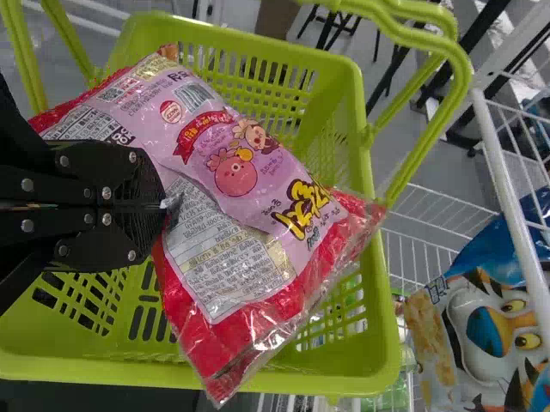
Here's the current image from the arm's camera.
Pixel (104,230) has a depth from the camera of 13.0 cm.
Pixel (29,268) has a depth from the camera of 10.2 cm.
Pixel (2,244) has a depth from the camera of 8.7 cm.
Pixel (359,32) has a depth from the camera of 238.4 cm.
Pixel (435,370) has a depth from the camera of 42.3 cm.
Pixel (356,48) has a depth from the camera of 226.8 cm.
